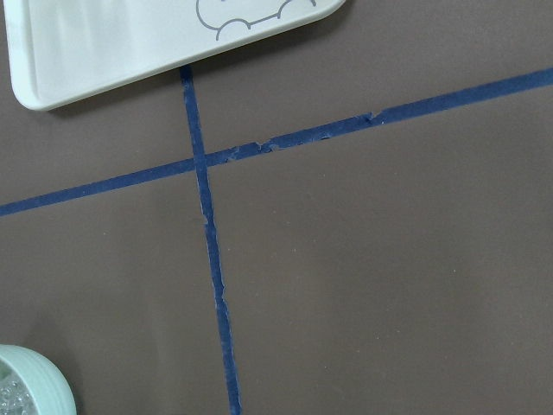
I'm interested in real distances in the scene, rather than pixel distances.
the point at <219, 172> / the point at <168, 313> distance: 0.119 m.
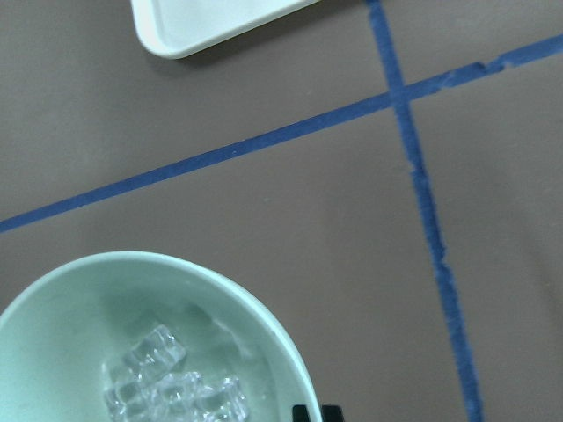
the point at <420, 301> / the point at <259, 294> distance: 0.104 m.
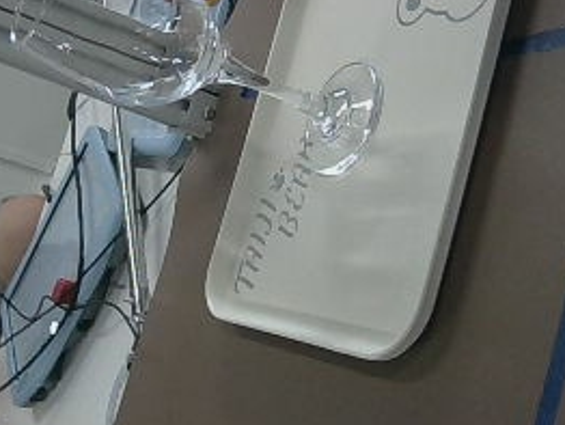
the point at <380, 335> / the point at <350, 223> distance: 0.080 m.
